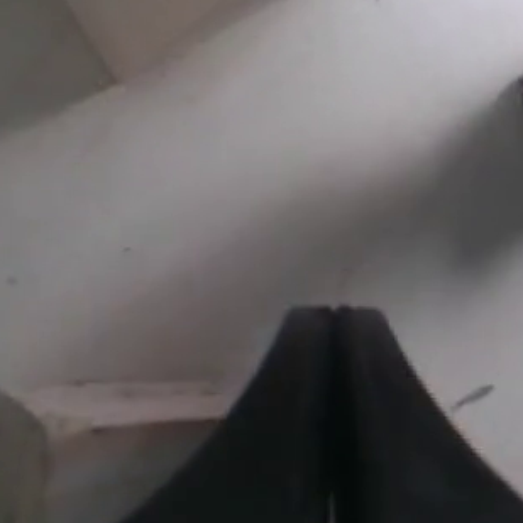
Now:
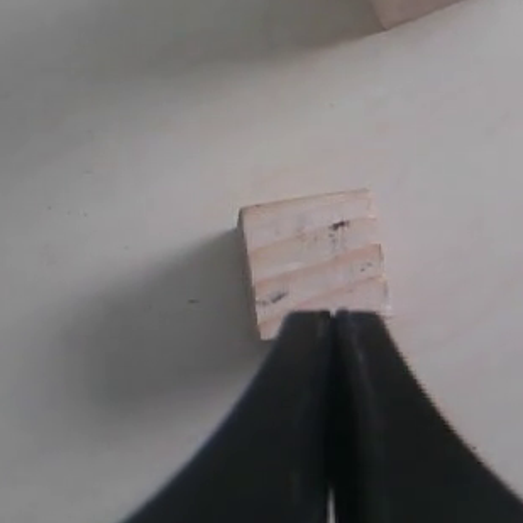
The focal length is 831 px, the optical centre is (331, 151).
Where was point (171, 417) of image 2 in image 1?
out of view
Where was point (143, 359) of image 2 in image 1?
out of view
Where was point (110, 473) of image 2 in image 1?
out of view
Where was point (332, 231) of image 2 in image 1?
out of view
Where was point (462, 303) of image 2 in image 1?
out of view
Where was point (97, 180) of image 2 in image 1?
out of view
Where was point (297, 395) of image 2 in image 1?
on the gripper
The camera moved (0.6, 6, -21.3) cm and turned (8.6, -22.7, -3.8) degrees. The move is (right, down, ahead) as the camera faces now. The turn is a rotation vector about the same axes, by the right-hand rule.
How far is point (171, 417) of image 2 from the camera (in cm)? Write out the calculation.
In image 1: out of view, so can't triangulate
Estimated depth ≈ 33.0 cm
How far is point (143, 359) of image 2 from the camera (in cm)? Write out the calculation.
In image 1: out of view, so can't triangulate
Estimated depth ≈ 33.4 cm
